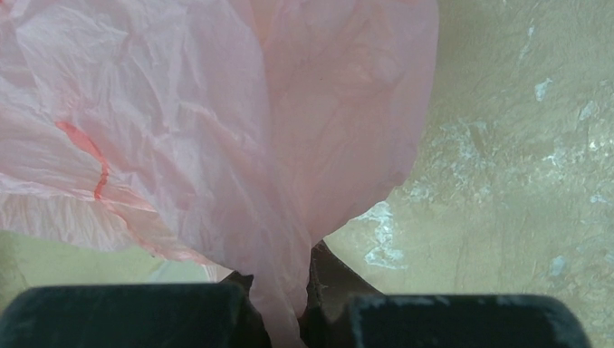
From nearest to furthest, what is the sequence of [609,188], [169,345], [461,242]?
[169,345] < [609,188] < [461,242]

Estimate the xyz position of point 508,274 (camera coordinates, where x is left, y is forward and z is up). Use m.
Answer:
(-0.140, 0.275, -0.069)

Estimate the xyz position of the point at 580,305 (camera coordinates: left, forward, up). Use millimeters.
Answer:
(-184, 265, -88)

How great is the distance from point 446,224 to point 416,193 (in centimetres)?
3.1

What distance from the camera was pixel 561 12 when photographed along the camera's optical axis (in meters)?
0.21

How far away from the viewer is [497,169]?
0.25 meters

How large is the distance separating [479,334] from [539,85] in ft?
0.79

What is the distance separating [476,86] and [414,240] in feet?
0.38

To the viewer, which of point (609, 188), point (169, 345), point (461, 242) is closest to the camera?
point (169, 345)

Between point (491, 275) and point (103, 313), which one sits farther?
point (491, 275)

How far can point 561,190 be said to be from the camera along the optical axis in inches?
9.61

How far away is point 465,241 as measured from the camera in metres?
0.28

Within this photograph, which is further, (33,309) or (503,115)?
(503,115)

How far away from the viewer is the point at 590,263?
25.4cm

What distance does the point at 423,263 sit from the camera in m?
0.29

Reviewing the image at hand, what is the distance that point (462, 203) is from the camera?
0.880ft

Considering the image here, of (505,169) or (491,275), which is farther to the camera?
(491,275)

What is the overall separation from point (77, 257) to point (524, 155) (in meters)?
0.45

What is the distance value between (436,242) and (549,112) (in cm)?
11.2

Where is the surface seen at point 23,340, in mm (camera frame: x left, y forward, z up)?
(23, 31, -13)

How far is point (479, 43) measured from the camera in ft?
0.76

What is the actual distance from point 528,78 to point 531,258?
12.0 centimetres

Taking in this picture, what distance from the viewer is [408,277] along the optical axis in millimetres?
302
